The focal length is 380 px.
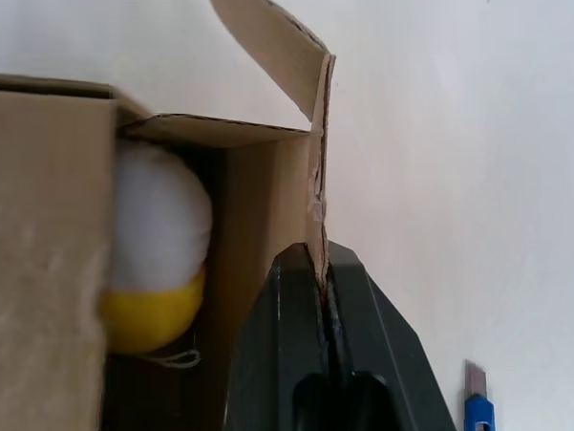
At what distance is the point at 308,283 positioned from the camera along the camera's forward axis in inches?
2.70

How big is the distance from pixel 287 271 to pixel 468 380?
16.9 cm

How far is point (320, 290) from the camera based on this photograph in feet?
0.225

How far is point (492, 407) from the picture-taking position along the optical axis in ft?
0.616

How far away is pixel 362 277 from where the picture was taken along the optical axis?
7.1 centimetres

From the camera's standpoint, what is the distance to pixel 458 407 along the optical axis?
189 mm

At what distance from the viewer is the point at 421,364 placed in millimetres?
60

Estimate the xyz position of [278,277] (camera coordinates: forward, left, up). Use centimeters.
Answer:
(6.9, 0.2, -1.1)

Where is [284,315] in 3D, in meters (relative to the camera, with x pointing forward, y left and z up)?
(0.062, 0.000, -0.016)

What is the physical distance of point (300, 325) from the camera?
6.1 centimetres

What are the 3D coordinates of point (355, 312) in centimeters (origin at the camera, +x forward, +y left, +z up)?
(6.3, -1.2, -1.6)

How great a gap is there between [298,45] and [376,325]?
0.181ft

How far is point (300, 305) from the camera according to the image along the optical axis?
0.064 m

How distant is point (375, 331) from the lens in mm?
61
